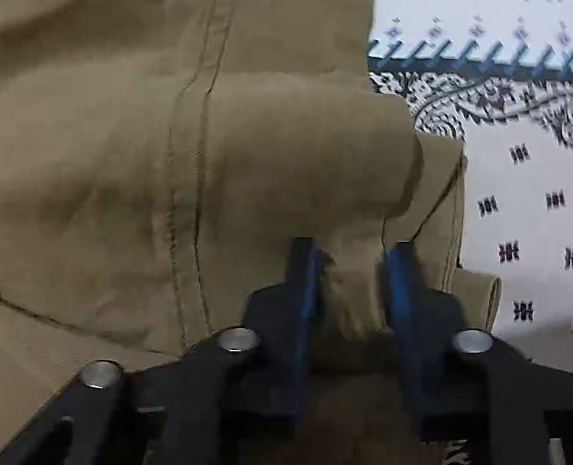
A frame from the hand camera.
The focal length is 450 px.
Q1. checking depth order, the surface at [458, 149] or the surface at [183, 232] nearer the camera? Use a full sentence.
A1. Of the surface at [458, 149] and the surface at [183, 232], nearest the camera position is the surface at [183, 232].

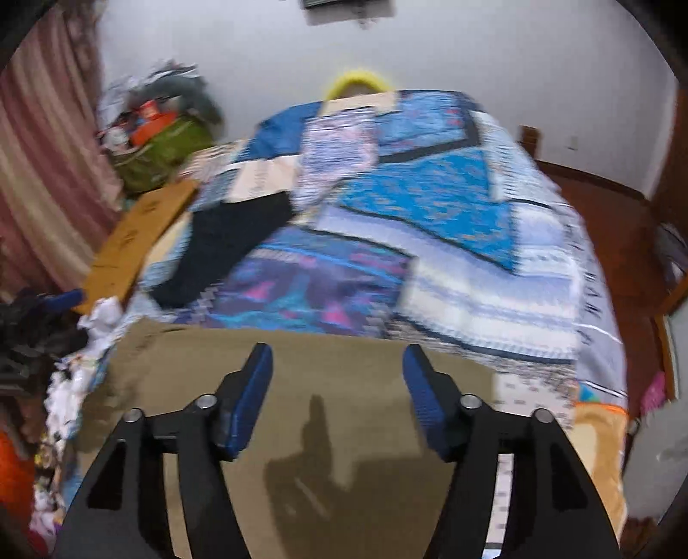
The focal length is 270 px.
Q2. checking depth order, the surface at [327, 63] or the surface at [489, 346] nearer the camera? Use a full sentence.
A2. Of the surface at [327, 63] and the surface at [489, 346], nearest the camera position is the surface at [489, 346].

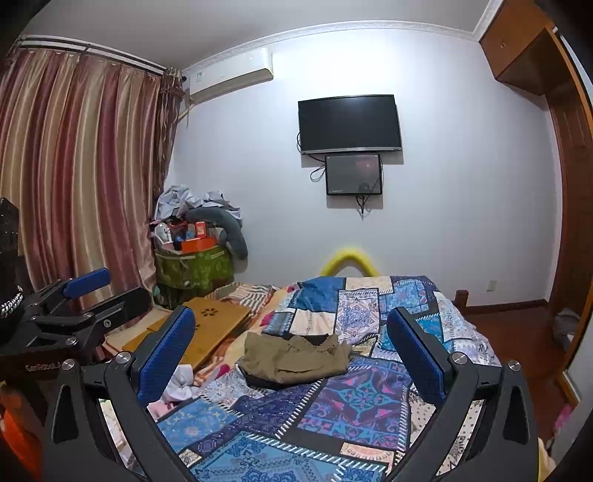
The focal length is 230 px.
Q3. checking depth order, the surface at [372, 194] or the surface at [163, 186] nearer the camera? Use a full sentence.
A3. Of the surface at [372, 194] and the surface at [163, 186], nearest the camera position is the surface at [372, 194].

